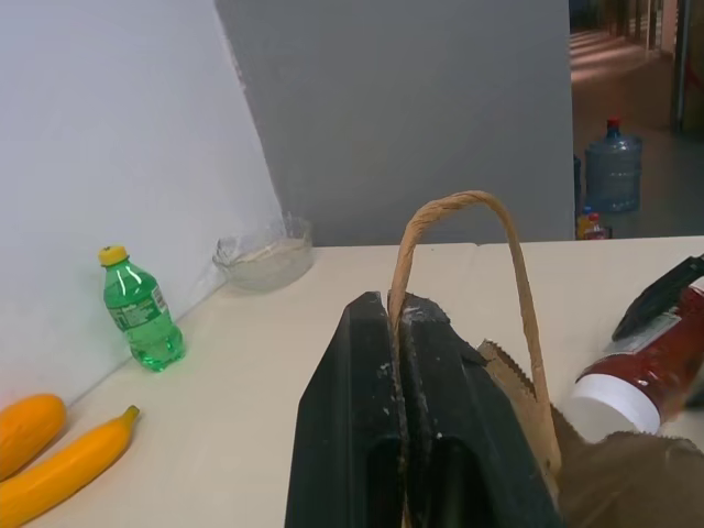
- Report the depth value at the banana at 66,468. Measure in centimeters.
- Approximately 38.4 cm.
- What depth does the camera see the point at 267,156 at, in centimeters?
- Roughly 80.6 cm.
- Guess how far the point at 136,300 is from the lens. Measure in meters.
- Roughly 0.508 m.
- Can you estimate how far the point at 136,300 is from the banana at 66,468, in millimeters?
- Estimated: 186 mm.
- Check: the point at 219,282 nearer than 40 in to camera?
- Yes.
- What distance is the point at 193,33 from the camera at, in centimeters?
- The point at 193,33 sits about 66.7 cm away.
